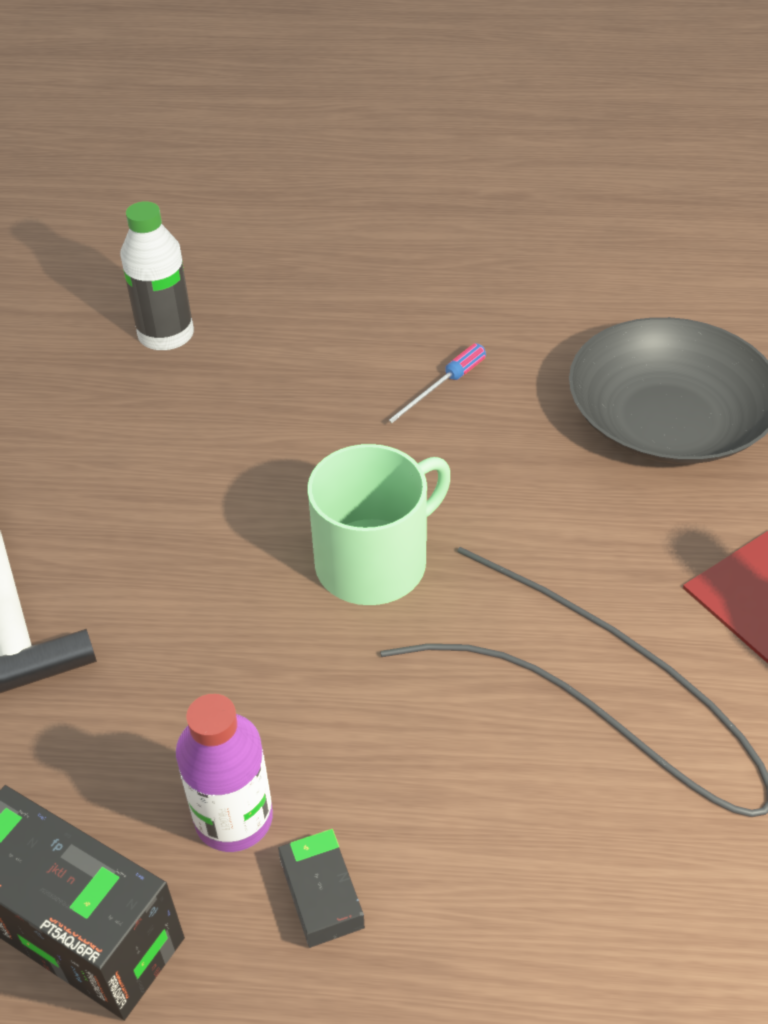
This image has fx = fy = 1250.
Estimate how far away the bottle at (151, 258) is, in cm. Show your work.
True size ≈ 14.2 cm
Edges: (140, 202), (169, 348)
Size in pixels = √((169 - 140)² + (348 - 202)²) = 149 px
Depth = focal length × true size / size in pixels = 1250 × 14.2 / 149 = 119.1 cm
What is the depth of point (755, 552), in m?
1.004
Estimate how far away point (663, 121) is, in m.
1.450
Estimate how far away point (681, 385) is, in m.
1.140
